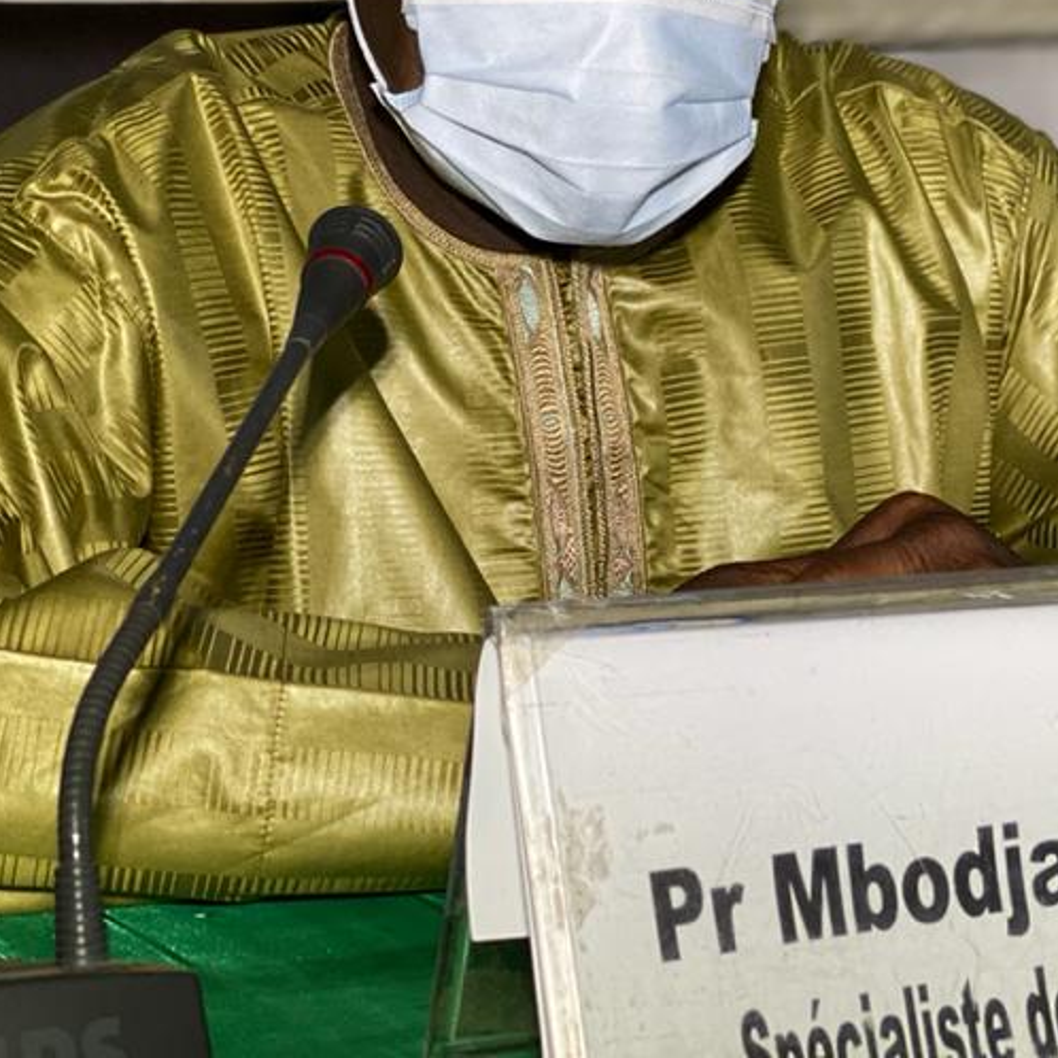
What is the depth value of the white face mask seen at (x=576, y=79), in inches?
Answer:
53.3 in from the camera.
